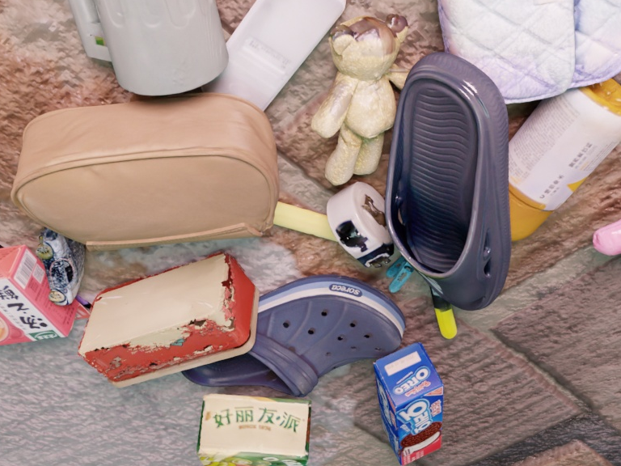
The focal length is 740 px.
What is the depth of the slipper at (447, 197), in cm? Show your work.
Opposite edges: (449, 53), (449, 303)
Actual span across the view ≈ 20.3 cm
Span in pixels = 303 - 53 = 250 px
Distance from the camera = focal length * actual span / span in pixels = 740 * 20.3 / 250 = 60.1 cm
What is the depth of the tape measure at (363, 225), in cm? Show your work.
Opposite edges: (363, 182), (363, 265)
Actual span across the view ≈ 7.4 cm
Span in pixels = 265 - 182 = 83 px
Distance from the camera = focal length * actual span / span in pixels = 740 * 7.4 / 83 = 66.0 cm
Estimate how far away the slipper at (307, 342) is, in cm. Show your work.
Opposite edges: (194, 382), (380, 291)
Actual span across the view ≈ 21.5 cm
Span in pixels = sqrt((380 - 194)^2 + (382 - 291)^2) = 207 px
Distance from the camera = focal length * actual span / span in pixels = 740 * 21.5 / 207 = 76.9 cm
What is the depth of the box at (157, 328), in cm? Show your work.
Opposite edges: (78, 353), (258, 295)
Actual span across the view ≈ 18.7 cm
Span in pixels = sqrt((258 - 78)^2 + (353 - 295)^2) = 189 px
Distance from the camera = focal length * actual span / span in pixels = 740 * 18.7 / 189 = 73.2 cm
